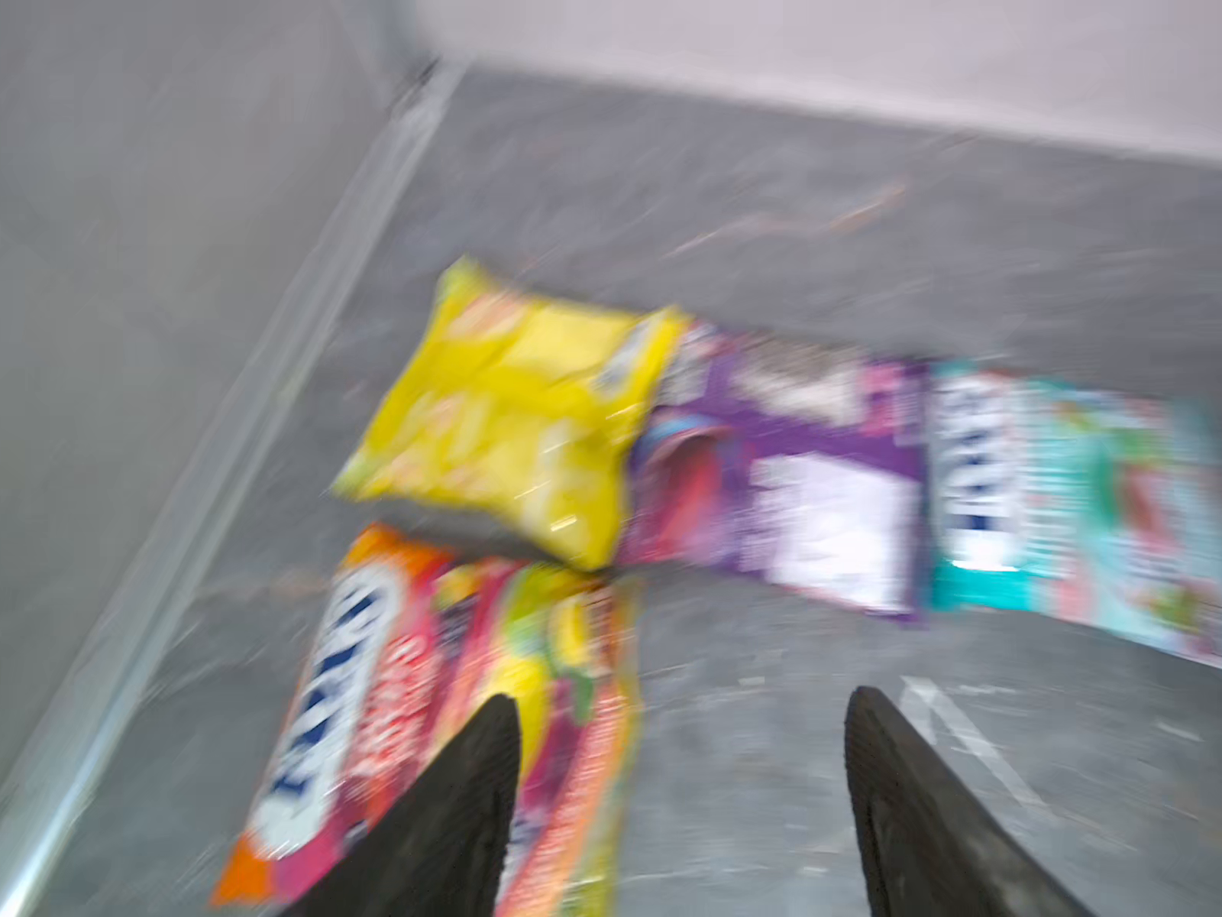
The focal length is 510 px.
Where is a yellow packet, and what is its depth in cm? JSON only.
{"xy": [508, 421], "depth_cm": 23.2}
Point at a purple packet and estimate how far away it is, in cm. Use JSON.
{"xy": [777, 476], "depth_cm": 24.0}
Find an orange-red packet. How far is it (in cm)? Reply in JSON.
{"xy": [396, 698], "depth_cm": 20.3}
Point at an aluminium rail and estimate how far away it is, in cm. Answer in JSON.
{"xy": [189, 491], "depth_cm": 31.8}
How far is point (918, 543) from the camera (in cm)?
23.9
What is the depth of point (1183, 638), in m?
0.226
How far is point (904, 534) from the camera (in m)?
0.238
